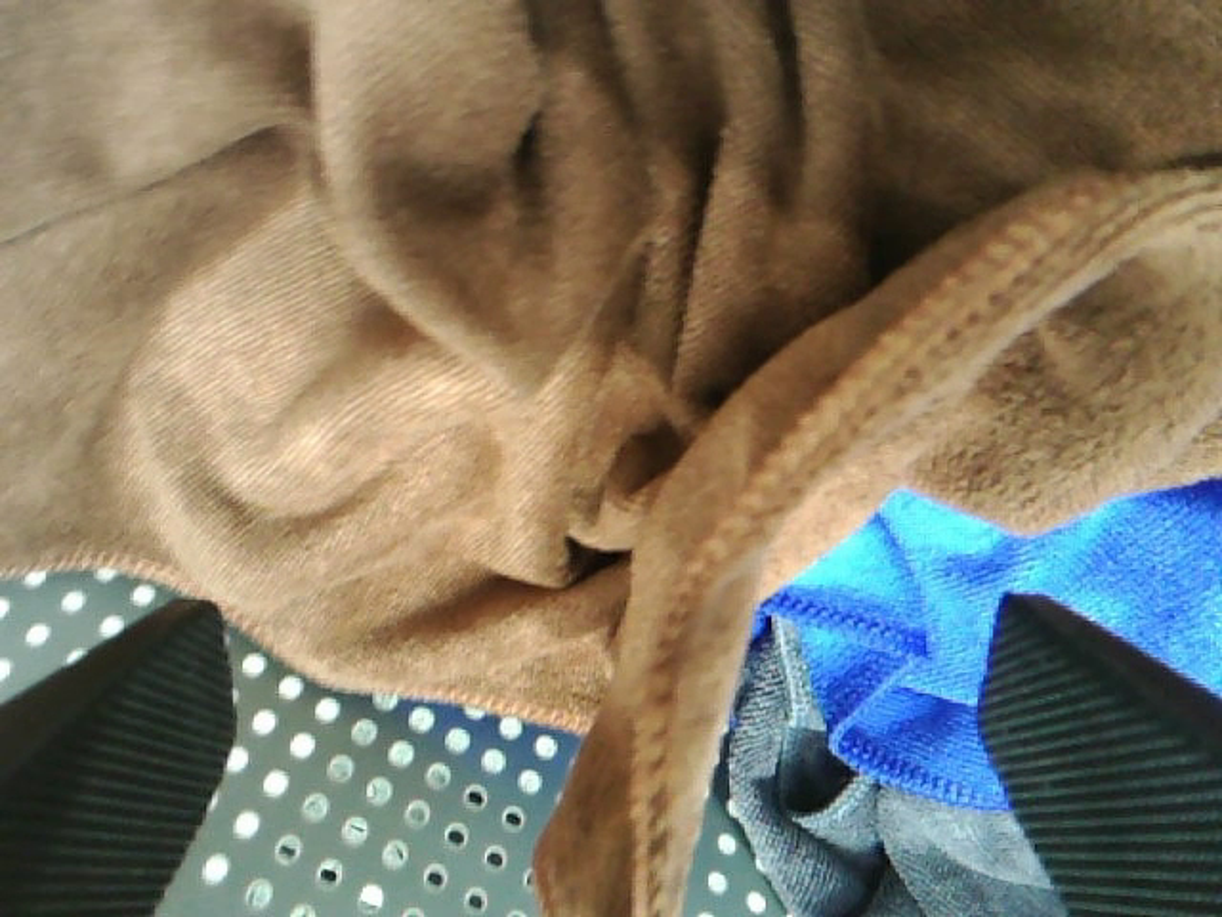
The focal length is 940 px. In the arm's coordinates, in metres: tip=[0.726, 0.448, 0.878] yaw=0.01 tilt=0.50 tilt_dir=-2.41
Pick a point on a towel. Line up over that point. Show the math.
Towel: at (384, 383)
Spot straight below the gripper: (606, 664)
Error right in the image ≈ -0.059 m
Error up in the image ≈ -0.001 m
Image right, in the arm's axes = (cos(yaw), sin(yaw)) = (cos(0.01), sin(0.01)) = (1.000, 0.010)
Image up, in the arm's axes = (-sin(yaw), cos(yaw)) = (-0.010, 1.000)
Move = error right × image right + error up × image up = -0.059 × (1.000, 0.010) + (-0.001) × (-0.010, 1.000) = (-0.059, -0.002) m
Goal = tip + move = (0.726, 0.448) + (-0.059, -0.002) = (0.667, 0.446) m
Length of the move = √((-0.059)² + (-0.002)²) = 0.059 m
Lined up before the move (within 0.02 m)? 0.059 ≥ 0.02, so no
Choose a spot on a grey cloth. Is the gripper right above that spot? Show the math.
Grey cloth: at (821, 841)
Spot straight below the gripper: (606, 664)
Error right in the image ≈ 0.037 m
Error up in the image ≈ -0.127 m
Image right, in the arm's axes = (cos(yaw), sin(yaw)) = (cos(0.01), sin(0.01)) = (1.000, 0.010)
Image up, in the arm's axes = (-sin(yaw), cos(yaw)) = (-0.010, 1.000)
Move = error right × image right + error up × image up = 0.037 × (1.000, 0.010) + (-0.127) × (-0.010, 1.000) = (0.038, -0.127) m
Goal = tip + move = (0.726, 0.448) + (0.038, -0.127) = (0.764, 0.321) m
Length of the move = √(0.038² + (-0.127)²) = 0.133 m
Lined up (within 0.02 m)? 0.133 ≥ 0.02, so no
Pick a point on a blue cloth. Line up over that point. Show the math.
Blue cloth: at (936, 633)
Spot straight below the gripper: (606, 664)
Error right in the image ≈ 0.045 m
Error up in the image ≈ -0.055 m (measured in the arm's xy plane; from this camera angle, the point appears above the landing spot)
Image right, in the arm's axes = (cos(yaw), sin(yaw)) = (cos(0.01), sin(0.01)) = (1.000, 0.010)
Image up, in the arm's axes = (-sin(yaw), cos(yaw)) = (-0.010, 1.000)
Move = error right × image right + error up × image up = 0.045 × (1.000, 0.010) + (-0.055) × (-0.010, 1.000) = (0.046, -0.055) m
Goal = tip + move = (0.726, 0.448) + (0.046, -0.055) = (0.772, 0.393) m
Length of the move = √(0.046² + (-0.055)²) = 0.072 m
Lined up before the move (within 0.02 m)? 0.072 ≥ 0.02, so no
